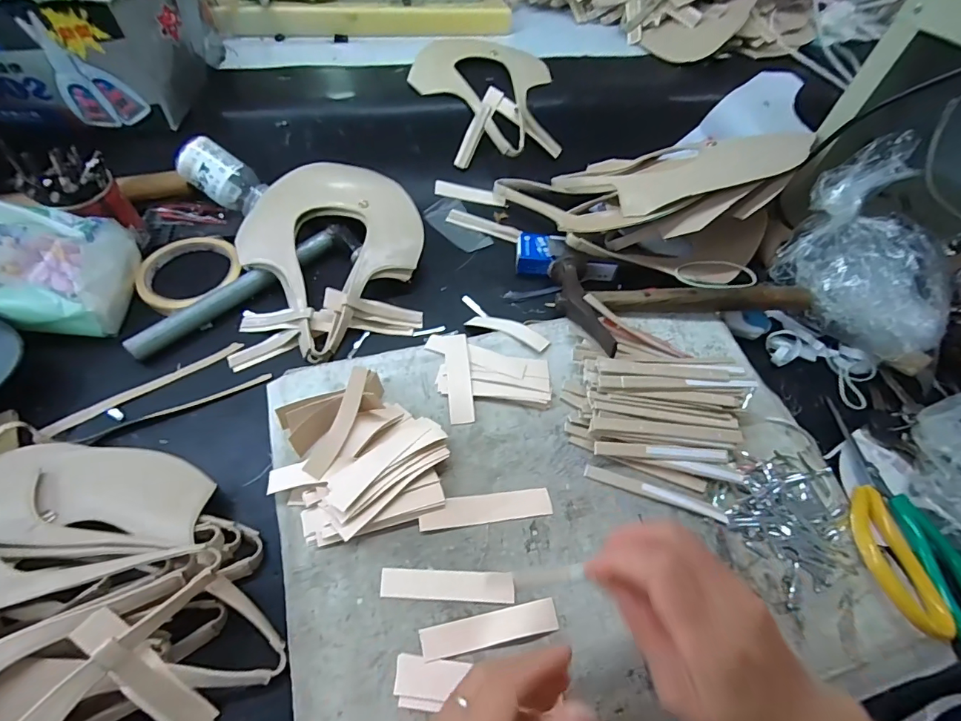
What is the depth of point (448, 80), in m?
0.53
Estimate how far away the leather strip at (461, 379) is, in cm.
37.2
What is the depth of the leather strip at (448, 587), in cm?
28.8
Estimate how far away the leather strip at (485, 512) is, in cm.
31.4
